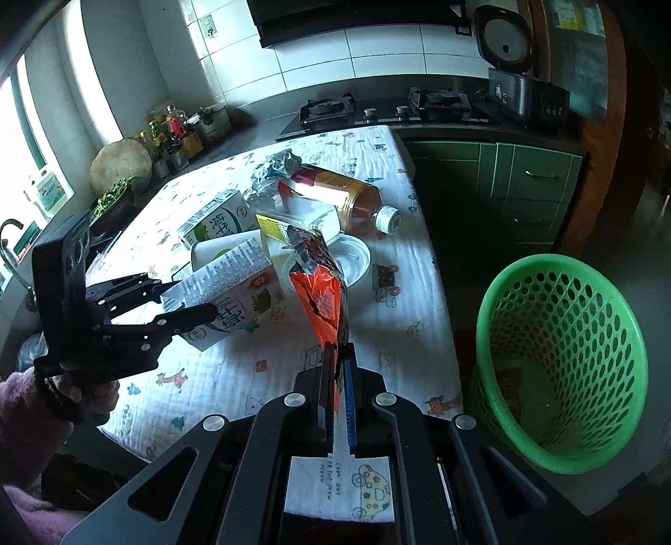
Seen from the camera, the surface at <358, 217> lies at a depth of 0.281 m.
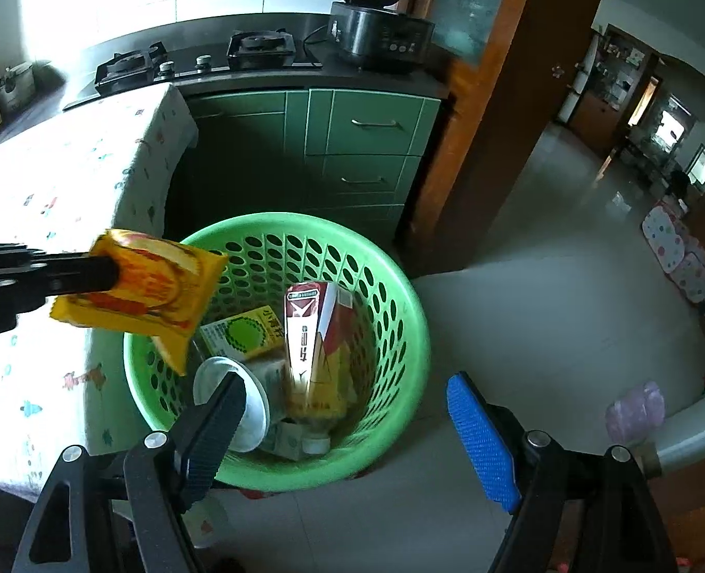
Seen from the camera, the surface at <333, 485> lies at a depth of 0.800 m.
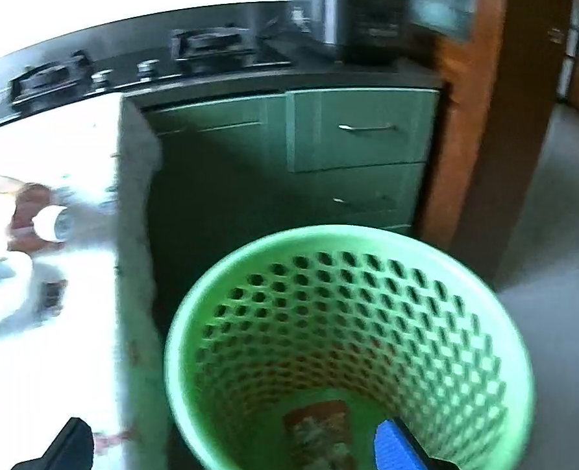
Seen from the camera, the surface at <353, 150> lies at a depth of 0.966 m.
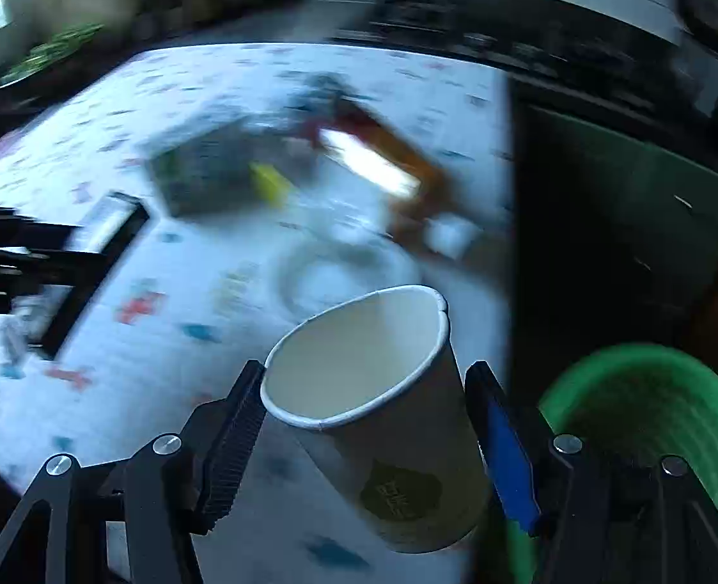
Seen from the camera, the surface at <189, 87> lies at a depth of 0.526 m.
